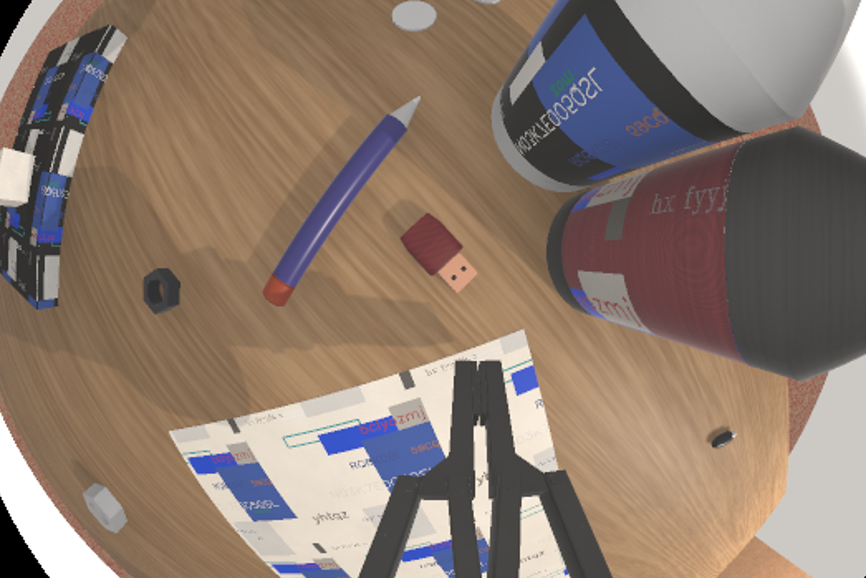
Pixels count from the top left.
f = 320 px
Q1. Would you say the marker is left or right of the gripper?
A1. left

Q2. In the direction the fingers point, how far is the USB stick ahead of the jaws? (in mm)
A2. 33

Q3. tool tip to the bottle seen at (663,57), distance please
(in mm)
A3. 117

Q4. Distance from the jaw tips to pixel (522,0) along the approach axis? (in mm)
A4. 139

